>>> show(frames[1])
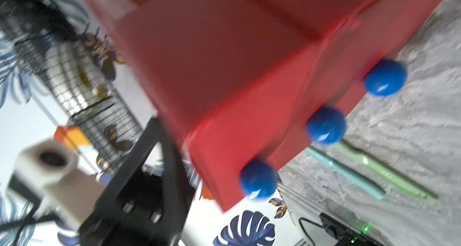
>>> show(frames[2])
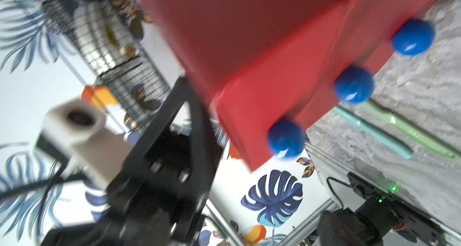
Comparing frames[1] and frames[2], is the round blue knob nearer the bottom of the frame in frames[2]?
no
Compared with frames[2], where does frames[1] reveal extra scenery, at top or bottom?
top
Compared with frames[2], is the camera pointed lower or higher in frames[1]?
higher
